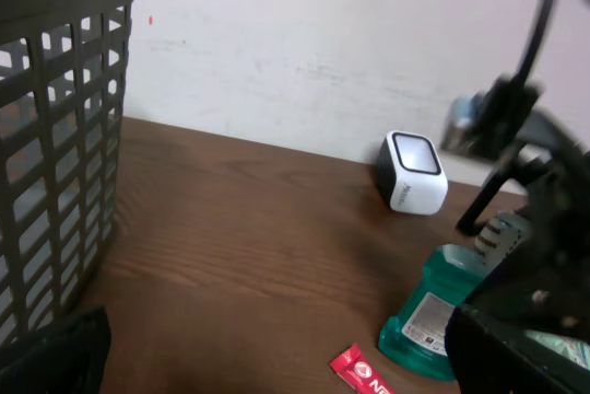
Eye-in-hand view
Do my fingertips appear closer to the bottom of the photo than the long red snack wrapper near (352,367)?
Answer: No.
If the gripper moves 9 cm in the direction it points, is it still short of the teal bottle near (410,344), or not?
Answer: Yes
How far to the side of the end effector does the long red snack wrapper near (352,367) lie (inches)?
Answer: Roughly 2.7 in right.
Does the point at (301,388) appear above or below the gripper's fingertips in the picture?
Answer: In the picture, the point at (301,388) is below the gripper's fingertips.
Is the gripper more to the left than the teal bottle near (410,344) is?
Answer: Yes
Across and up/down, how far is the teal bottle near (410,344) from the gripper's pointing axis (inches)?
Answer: It's 4.7 in right and 7.3 in down.
